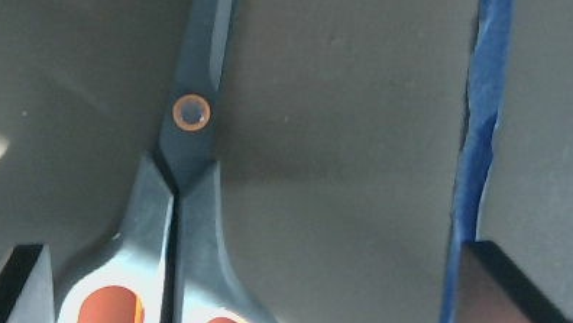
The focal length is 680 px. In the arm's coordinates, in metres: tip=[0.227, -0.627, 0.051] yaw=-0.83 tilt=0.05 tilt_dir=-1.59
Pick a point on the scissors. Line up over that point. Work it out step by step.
Scissors: at (161, 316)
Spot straight below the gripper: (240, 182)
Error right in the image: about -0.025 m
Error up in the image: about -0.037 m
Image right, in the arm's axes = (cos(yaw), sin(yaw)) = (cos(-0.83), sin(-0.83)) = (0.675, -0.738)
Image up, in the arm's axes = (-sin(yaw), cos(yaw)) = (0.738, 0.675)
Move = error right * image right + error up * image up = -0.025 * (0.675, -0.738) + (-0.037) * (0.738, 0.675) = (-0.044, -0.007) m
Target = tip + move = (0.227, -0.627) + (-0.044, -0.007) = (0.183, -0.634) m
Length of the move = sqrt((-0.044)^2 + (-0.007)^2) = 0.045 m
Already lined up (within 0.02 m)? 0.045 >= 0.02, so no
